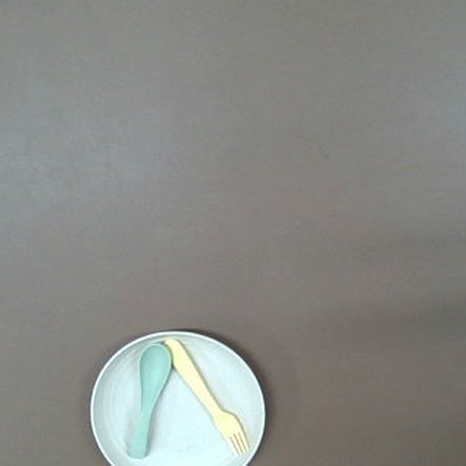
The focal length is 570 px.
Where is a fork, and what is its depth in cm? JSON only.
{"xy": [230, 427], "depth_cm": 67.0}
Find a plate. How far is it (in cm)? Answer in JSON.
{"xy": [190, 460], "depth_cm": 68.1}
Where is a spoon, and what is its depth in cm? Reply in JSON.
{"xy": [155, 360], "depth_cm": 65.2}
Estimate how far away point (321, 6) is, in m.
0.593
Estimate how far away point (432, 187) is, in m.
0.631
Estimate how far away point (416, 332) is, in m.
0.661
